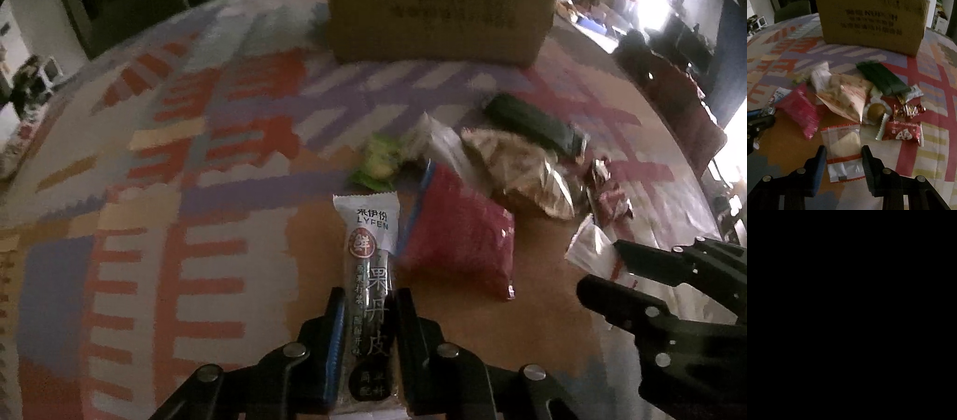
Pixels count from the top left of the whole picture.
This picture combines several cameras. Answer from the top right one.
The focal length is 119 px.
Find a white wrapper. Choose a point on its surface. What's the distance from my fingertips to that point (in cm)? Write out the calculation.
Where the fingertips would meet: pixel (844, 149), depth ~ 12.9 cm
White wrapper: pixel (820, 76), depth ~ 17.4 cm
Ahead = object depth - fingertip depth = 17.4 - 12.9 = 4.5 cm
Right of the fingertips ~ -3.6 cm
Down from the fingertips ~ -9.9 cm
Distance = sqrt(ahead**2 + right**2 + down**2) = sqrt(4.5**2 + (-3.6)**2 + (-9.9)**2) = 11.5 cm
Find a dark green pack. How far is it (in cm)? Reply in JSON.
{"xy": [880, 78], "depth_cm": 17.1}
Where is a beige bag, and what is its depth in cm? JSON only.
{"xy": [848, 101], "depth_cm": 13.7}
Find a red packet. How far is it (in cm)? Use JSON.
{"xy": [901, 133], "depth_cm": 12.8}
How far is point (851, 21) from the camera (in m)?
0.190
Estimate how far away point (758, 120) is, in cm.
12.7
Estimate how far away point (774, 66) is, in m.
0.250
